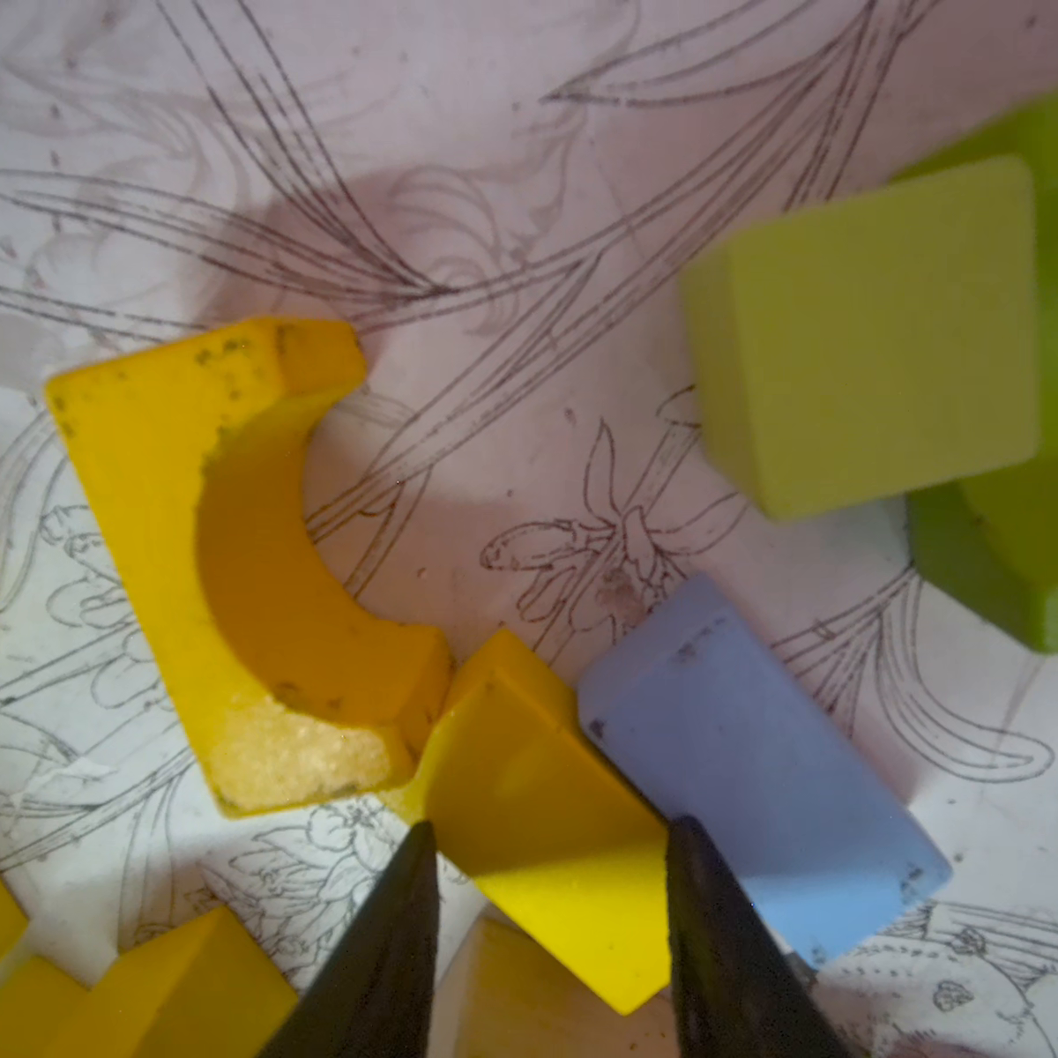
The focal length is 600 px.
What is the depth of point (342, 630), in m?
0.094
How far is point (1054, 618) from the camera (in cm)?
7.1
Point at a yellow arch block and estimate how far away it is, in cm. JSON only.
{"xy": [260, 567], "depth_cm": 8.5}
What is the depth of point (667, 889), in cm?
9.3
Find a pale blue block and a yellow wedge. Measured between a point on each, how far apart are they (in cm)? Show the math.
Pale blue block: at (754, 761), depth ≈ 9.2 cm
Yellow wedge: at (525, 787), depth ≈ 9.4 cm
Offset in the image plane ≈ 3.6 cm
Depth offset = 9.4 - 9.2 = 0.2 cm
Total distance = √(offset in the image plane² + depth offset²) = √(3.6² + 0.2²) = 3.6 cm
